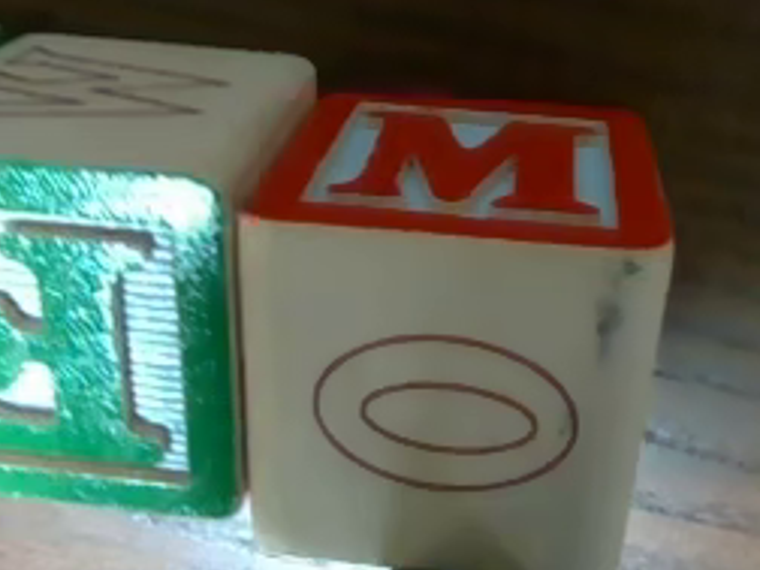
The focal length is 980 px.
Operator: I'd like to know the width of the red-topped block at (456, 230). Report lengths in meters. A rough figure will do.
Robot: approx. 0.03 m
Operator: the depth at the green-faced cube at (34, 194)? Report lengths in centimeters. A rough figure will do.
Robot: approx. 6 cm
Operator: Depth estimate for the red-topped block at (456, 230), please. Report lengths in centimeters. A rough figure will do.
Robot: approx. 6 cm
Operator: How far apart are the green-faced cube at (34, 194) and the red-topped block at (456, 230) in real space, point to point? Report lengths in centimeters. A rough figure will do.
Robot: approx. 3 cm
